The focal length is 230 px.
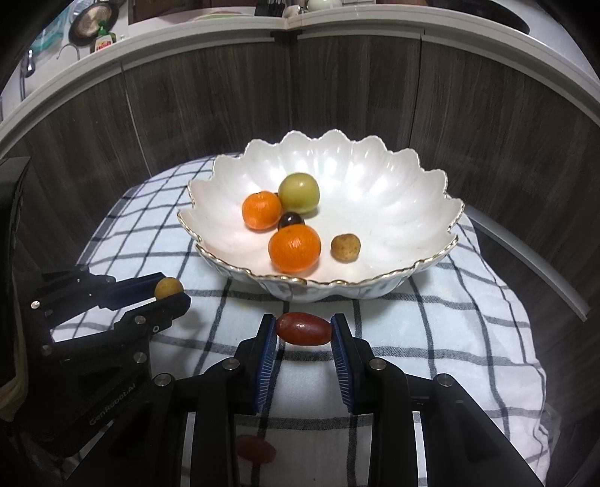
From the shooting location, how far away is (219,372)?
0.233ft

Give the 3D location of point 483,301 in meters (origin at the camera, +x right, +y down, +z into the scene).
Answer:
(0.178, 0.043, 0.174)

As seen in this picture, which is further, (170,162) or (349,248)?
(170,162)

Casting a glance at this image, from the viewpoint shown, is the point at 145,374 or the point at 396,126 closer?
the point at 145,374

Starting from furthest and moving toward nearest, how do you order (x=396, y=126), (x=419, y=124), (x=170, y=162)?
(x=170, y=162) → (x=396, y=126) → (x=419, y=124)

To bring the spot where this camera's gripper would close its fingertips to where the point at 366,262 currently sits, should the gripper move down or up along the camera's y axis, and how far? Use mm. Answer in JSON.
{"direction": "up", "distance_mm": 32}

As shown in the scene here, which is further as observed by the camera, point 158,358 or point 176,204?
point 176,204

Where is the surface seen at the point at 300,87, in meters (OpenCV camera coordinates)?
(-0.005, -0.482, 0.526)

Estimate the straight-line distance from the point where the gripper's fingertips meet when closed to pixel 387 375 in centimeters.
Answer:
6.7

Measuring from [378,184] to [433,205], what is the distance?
0.312 ft

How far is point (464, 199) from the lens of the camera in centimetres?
38.3

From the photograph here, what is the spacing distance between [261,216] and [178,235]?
0.12m

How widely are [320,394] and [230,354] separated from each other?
0.246ft

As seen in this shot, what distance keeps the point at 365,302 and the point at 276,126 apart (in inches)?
24.32

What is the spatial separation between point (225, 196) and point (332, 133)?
18.7 centimetres

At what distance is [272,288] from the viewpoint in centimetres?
14.4

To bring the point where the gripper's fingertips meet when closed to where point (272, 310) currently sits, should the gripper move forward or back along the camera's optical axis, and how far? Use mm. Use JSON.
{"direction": "forward", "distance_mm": 66}

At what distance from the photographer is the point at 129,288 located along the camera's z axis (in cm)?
12.7

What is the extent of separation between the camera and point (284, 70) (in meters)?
0.50

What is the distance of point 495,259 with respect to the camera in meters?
0.37

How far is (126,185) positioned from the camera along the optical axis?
40.5 cm

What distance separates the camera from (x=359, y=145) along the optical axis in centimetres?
30.5

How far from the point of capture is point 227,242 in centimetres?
23.0

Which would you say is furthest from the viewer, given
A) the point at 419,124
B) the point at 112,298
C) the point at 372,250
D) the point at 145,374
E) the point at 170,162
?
the point at 170,162

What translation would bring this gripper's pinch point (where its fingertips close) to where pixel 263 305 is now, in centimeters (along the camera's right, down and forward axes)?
(-3.6, 0.6, 7.0)

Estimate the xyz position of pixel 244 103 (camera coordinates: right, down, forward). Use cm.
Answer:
(-15.3, -40.9, 50.0)

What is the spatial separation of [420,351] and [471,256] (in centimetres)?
14.1
